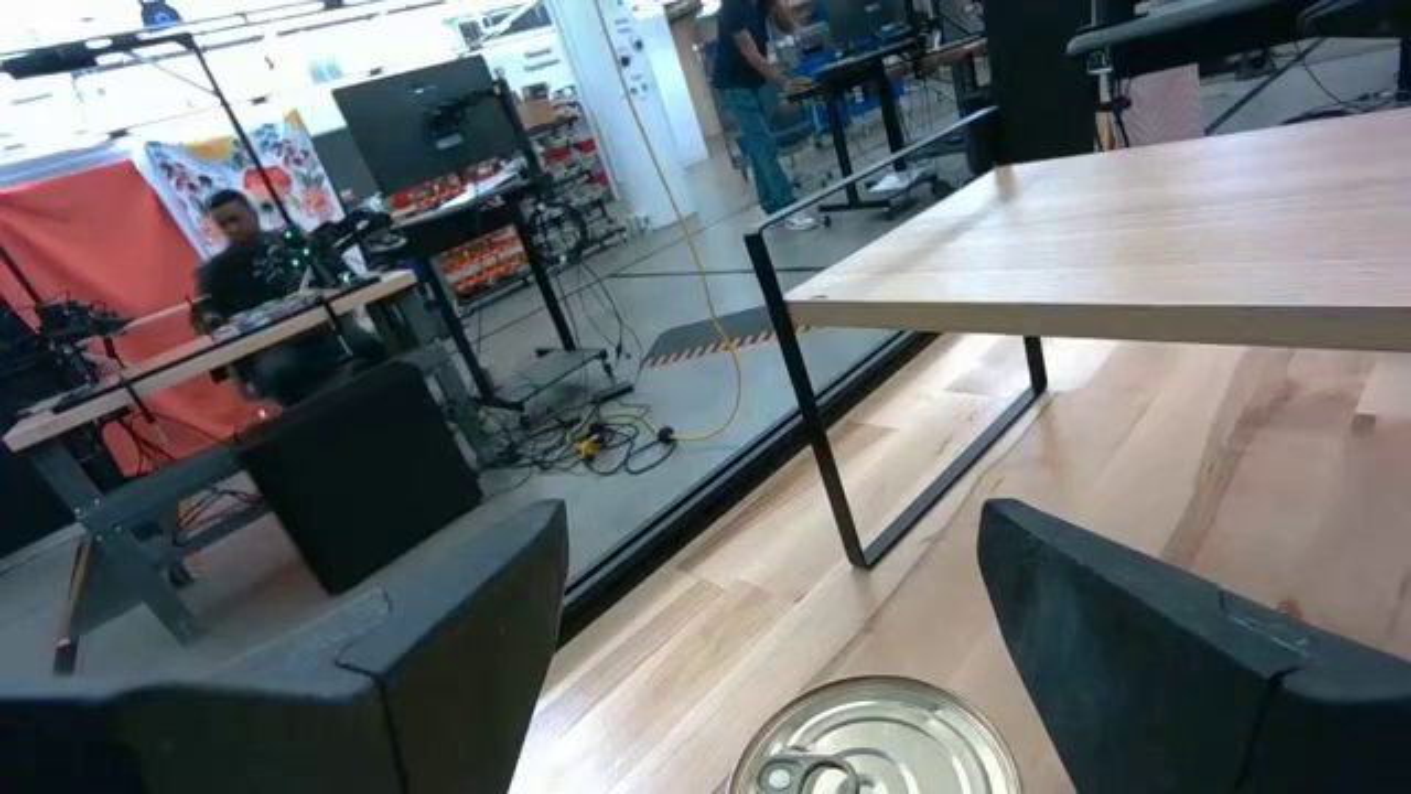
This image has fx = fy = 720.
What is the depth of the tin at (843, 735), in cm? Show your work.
Physical size ≈ 7.5 cm
Edges: (757, 735), (999, 735)
Size in pixels = 999 − 757 = 242 px
Depth = focal length × physical size ÷ size in pixels = 720 × 7.5 ÷ 242 = 22.3 cm
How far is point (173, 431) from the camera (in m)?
2.94
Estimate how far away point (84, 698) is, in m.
0.03
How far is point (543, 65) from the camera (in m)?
4.54
